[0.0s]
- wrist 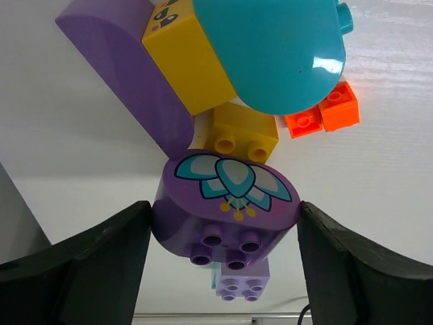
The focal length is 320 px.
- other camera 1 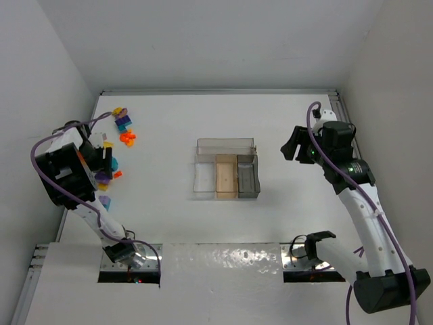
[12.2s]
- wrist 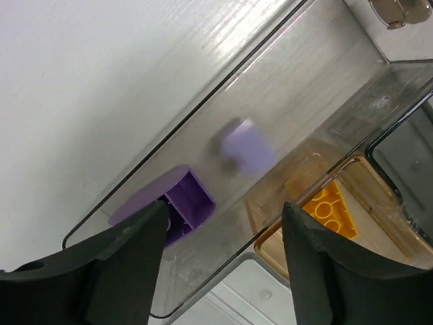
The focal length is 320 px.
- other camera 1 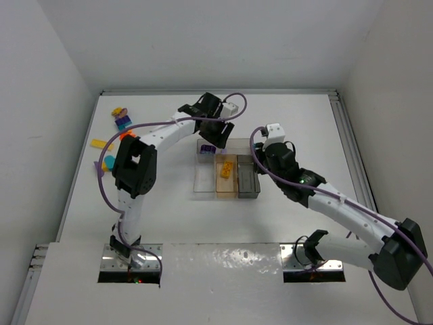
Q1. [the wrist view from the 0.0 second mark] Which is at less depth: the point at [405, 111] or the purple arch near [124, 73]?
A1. The purple arch near [124, 73]

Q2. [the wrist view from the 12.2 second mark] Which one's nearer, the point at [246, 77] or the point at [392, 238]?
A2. The point at [246, 77]

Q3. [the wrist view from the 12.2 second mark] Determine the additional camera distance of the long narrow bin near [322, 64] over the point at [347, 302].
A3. 6.1 inches

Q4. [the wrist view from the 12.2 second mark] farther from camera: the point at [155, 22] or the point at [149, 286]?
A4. The point at [155, 22]

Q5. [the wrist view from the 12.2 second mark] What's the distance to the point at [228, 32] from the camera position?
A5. 8.0 inches

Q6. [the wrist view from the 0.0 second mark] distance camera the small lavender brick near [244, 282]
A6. 7.9 inches

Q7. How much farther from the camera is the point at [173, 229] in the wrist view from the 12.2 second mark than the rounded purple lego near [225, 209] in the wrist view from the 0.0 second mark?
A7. 2.6 inches

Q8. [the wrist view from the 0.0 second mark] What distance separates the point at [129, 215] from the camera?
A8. 5.0 inches

